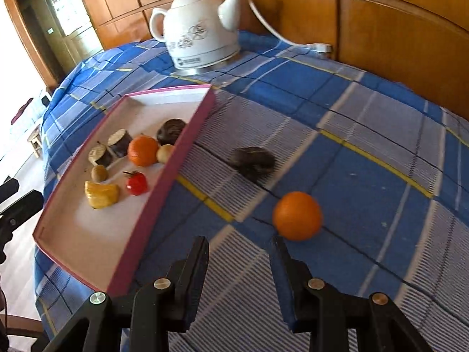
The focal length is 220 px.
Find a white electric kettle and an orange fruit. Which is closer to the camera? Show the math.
White electric kettle: at (200, 25), depth ≈ 31.7 cm
Orange fruit: at (297, 215), depth ≈ 16.6 cm
Comparison: 16.6 < 31.7
Closer to the camera: orange fruit
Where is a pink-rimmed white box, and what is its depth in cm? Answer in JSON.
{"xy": [99, 246], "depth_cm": 20.8}
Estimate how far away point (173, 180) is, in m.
0.241
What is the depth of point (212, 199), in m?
0.224
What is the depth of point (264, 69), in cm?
36.1
